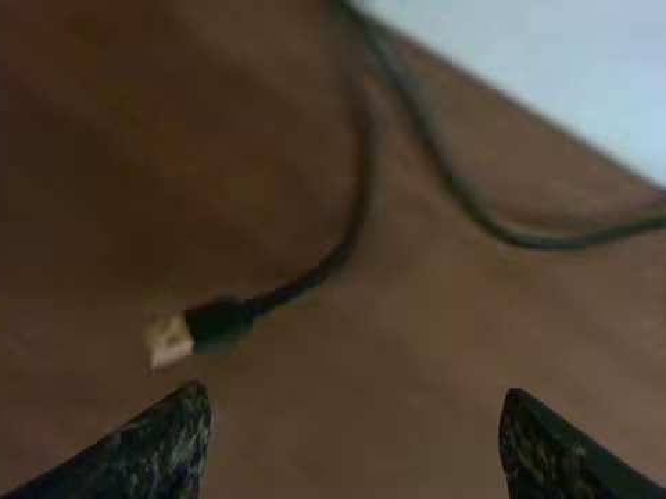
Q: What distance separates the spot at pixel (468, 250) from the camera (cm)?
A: 20.7
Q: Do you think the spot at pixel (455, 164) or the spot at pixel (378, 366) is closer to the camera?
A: spot at pixel (378, 366)
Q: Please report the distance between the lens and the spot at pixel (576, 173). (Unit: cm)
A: 22.6
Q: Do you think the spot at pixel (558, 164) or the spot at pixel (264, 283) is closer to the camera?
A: spot at pixel (264, 283)
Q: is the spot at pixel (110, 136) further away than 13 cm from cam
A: yes
